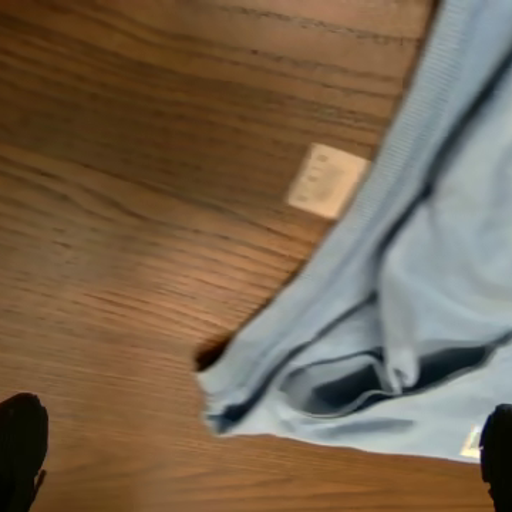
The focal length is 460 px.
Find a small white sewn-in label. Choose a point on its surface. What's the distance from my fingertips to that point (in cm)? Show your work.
Where the fingertips would meet: pixel (262, 420), depth ≈ 9.5 cm
Small white sewn-in label: pixel (333, 169), depth ≈ 17.6 cm
Ahead = object depth − fingertip depth = 17.6 − 9.5 = 8.1 cm
Right of the fingertips ≈ 2.6 cm
Down from the fingertips ≈ -6.7 cm
Total distance = √(ahead² + right² + down²) = √(8.1² + 2.6² + (-6.7)²) = 10.8 cm
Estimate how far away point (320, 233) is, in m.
0.191
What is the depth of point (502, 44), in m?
0.158
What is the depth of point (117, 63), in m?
0.145
